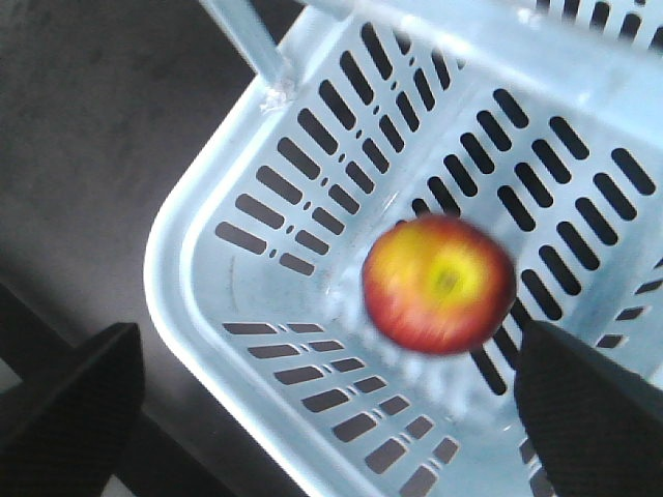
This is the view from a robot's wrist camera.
Farther one, the basket at column 528, row 140 or the apple at column 438, row 280? -> basket
For the apple at column 438, row 280, is its width over 0.17 m? -> Nope.
Calculate the distance from the basket at column 528, row 140 to the apple at column 438, row 280. In metres, please. -> 0.128
